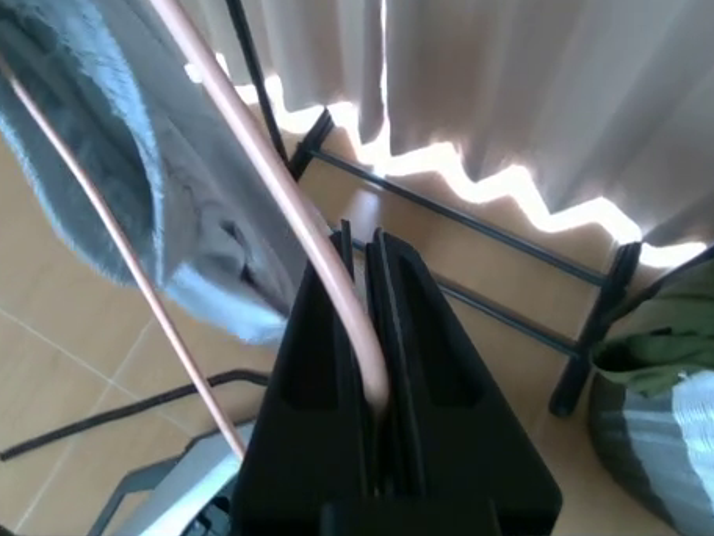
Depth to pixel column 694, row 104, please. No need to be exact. ~78 centimeters
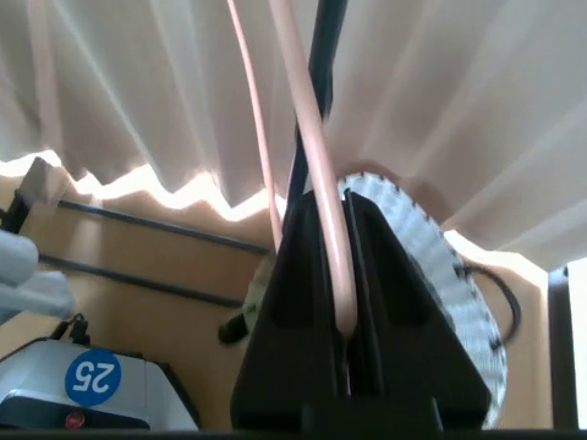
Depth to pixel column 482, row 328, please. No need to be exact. ~63 centimeters
